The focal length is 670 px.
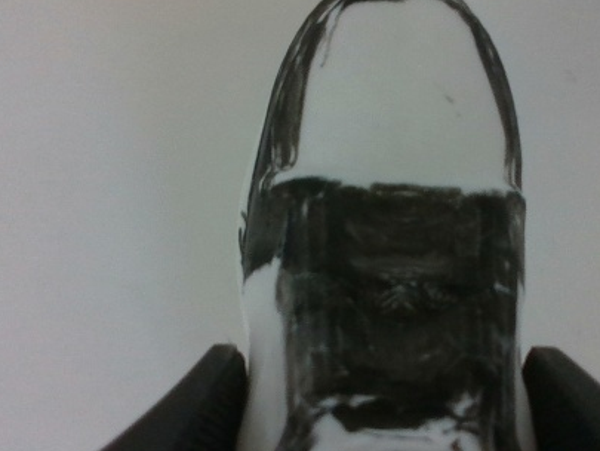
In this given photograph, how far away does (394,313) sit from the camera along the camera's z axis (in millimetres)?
87

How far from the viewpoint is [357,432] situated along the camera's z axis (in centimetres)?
8.3

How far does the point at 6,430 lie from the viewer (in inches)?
7.42

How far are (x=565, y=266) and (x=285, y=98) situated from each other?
0.407 feet

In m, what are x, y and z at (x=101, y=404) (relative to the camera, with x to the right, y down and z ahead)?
(-0.055, 0.049, 0.190)

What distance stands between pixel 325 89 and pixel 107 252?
0.114 m

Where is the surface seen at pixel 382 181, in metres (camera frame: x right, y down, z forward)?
(0.012, -0.006, 0.092)

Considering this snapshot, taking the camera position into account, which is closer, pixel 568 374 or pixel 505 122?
pixel 568 374

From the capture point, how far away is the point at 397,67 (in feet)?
0.322

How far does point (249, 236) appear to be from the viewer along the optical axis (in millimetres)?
114

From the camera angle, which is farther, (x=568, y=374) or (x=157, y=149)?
(x=157, y=149)

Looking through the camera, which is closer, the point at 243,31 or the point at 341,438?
the point at 341,438

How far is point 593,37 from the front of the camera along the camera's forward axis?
0.204 meters

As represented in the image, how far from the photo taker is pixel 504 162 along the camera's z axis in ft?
0.651

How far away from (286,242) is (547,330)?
0.424 feet

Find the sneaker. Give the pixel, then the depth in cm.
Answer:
(382, 245), 9.0 cm

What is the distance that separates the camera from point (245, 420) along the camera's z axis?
11.4 cm

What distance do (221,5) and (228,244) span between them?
0.232ft
